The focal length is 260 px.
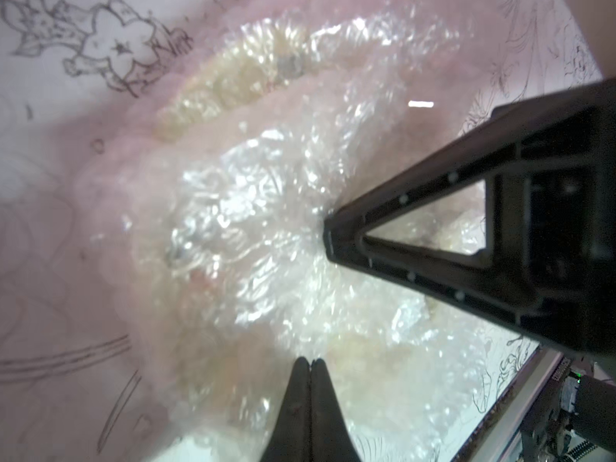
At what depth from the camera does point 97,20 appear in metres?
0.08

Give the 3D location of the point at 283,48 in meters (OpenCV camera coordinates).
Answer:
(-0.009, -0.059, 0.089)

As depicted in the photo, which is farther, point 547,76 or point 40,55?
point 547,76

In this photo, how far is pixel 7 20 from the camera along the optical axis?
70mm

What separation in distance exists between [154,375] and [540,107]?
141 mm

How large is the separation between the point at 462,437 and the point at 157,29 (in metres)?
0.30

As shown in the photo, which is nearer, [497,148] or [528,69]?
[497,148]

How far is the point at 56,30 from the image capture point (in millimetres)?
75

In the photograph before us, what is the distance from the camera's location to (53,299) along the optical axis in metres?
0.08

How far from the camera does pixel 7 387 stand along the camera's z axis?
7.5 cm

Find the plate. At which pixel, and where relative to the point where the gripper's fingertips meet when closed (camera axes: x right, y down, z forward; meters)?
[230, 84], offset (-0.030, -0.098, -0.003)

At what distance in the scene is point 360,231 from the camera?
0.09 metres

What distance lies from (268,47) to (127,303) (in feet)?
0.31

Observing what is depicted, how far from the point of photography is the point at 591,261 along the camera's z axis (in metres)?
0.06

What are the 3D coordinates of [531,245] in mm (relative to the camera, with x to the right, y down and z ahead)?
(64, 4, 73)

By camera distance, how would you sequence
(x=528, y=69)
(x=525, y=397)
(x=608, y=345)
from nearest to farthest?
(x=608, y=345)
(x=528, y=69)
(x=525, y=397)

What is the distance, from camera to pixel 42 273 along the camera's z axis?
0.252 feet
